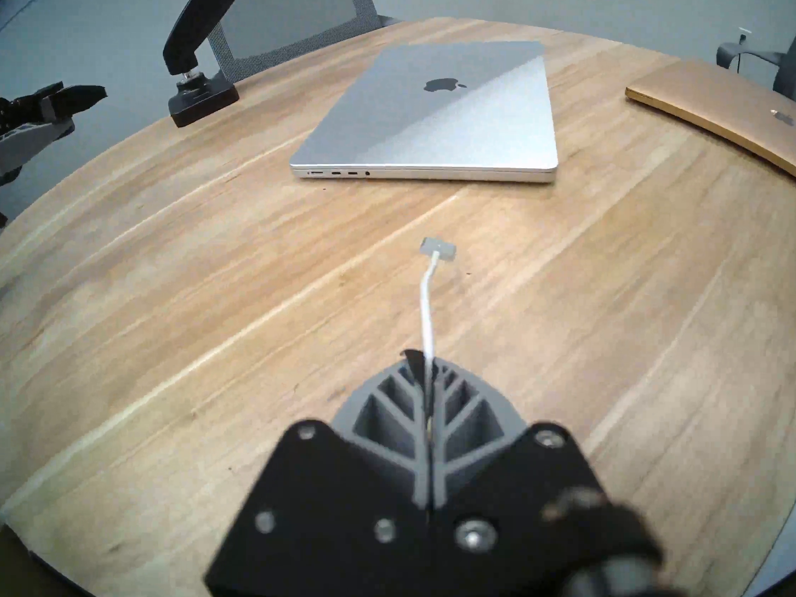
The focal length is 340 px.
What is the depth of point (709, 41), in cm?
145.4
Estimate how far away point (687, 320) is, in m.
0.172
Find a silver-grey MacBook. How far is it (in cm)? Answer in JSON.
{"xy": [464, 109], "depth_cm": 31.4}
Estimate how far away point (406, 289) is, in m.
0.208
